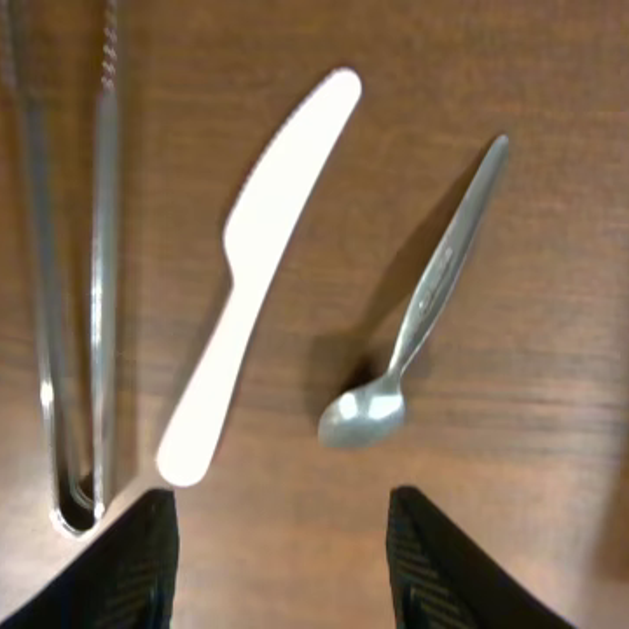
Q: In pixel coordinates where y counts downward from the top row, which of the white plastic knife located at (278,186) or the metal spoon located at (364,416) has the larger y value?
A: The metal spoon.
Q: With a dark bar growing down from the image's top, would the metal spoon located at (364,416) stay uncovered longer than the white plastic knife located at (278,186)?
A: Yes.
